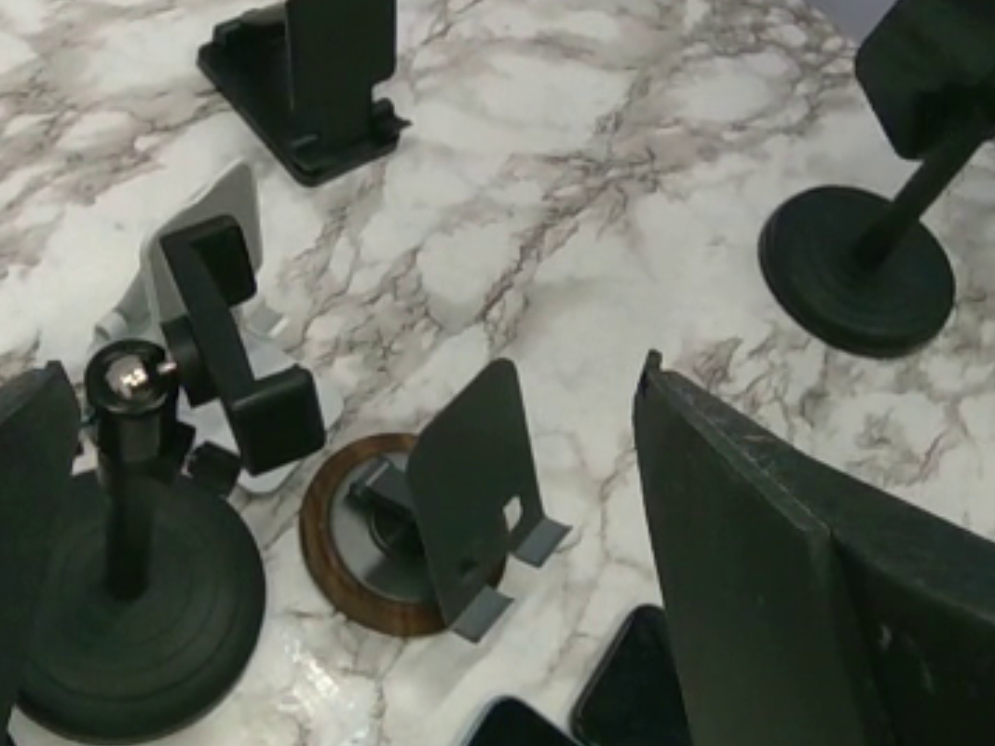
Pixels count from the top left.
The distance from the camera to the black phone near [630, 722] is 44.9cm.
Only counting the approach direction, the brown disc is forward of the fingertip plane by 10.1cm.
The gap from the gripper tips to the phone stand near [456, 521] is around 28.3cm.
